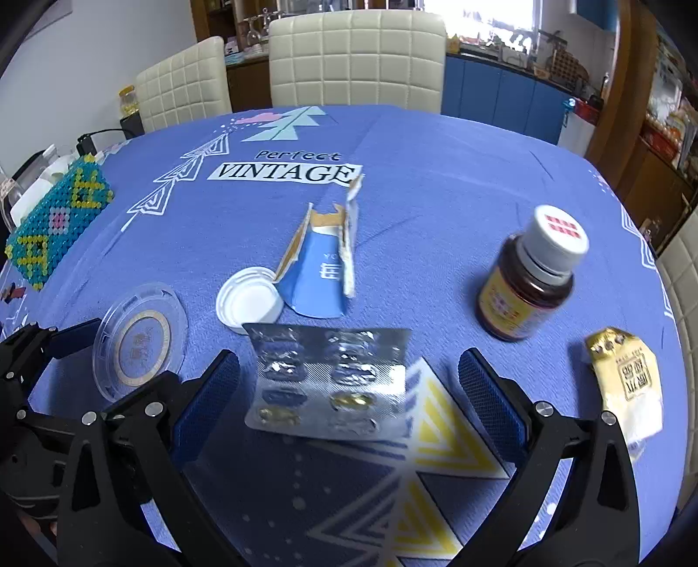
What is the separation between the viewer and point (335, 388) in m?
0.120

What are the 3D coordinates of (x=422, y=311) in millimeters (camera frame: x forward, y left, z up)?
(146, -42, -17)

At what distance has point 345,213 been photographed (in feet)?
0.511

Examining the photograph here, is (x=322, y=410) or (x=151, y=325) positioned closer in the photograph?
(x=322, y=410)

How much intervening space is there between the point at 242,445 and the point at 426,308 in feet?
0.402

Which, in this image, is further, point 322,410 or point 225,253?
point 225,253

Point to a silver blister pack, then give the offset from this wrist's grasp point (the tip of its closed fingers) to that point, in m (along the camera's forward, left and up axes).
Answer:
(332, 384), offset (-0.008, 0.009, -0.013)

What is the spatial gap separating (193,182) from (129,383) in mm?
226

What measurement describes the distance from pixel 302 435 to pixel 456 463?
2.86 inches

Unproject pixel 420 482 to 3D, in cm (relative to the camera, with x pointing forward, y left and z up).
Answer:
(9.2, -3.2, -9.0)

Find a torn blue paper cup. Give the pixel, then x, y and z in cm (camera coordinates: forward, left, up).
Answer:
(319, 271), at (16.2, 1.7, 0.5)

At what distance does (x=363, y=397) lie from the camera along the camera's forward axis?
11.8cm

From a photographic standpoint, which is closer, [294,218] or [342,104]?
[294,218]

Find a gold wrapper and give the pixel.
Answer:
(624,380)

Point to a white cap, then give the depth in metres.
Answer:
(249,301), 0.147 metres

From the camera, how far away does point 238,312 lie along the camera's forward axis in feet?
0.468

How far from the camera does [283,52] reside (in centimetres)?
43.1

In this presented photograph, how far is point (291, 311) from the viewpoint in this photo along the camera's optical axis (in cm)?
15.0

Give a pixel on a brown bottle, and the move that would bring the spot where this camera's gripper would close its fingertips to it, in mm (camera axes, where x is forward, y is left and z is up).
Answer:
(528, 284), offset (-30, -78, 35)

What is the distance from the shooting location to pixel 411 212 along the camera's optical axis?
0.198 meters

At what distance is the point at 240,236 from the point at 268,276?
6.2cm

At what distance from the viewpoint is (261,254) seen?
0.178 m
